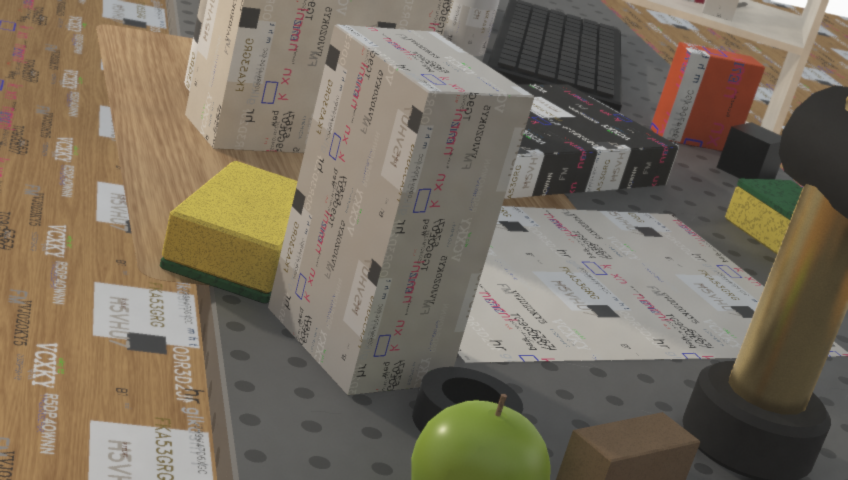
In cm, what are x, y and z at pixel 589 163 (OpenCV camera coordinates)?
(12.6, -5.8, 106.2)

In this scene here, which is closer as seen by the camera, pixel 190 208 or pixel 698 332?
pixel 190 208

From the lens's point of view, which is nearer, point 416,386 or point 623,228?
point 416,386

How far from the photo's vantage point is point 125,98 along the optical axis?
1008mm

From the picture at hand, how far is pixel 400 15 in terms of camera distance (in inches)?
38.62

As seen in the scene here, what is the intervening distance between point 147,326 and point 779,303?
1499 millimetres

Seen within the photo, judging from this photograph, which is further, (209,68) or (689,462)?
(209,68)

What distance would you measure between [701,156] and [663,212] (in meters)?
0.181

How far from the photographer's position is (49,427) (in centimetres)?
178.7

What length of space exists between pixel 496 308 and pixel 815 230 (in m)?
0.217

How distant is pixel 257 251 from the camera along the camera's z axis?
2.495 ft

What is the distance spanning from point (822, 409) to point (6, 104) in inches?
89.43

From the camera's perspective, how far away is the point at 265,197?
81.5 centimetres

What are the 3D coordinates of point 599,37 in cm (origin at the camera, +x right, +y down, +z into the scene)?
(18.7, -21.6, 148.5)

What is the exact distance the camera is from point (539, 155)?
102.0 centimetres

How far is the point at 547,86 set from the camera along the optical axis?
119.0 centimetres

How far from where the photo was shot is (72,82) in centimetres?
294.1
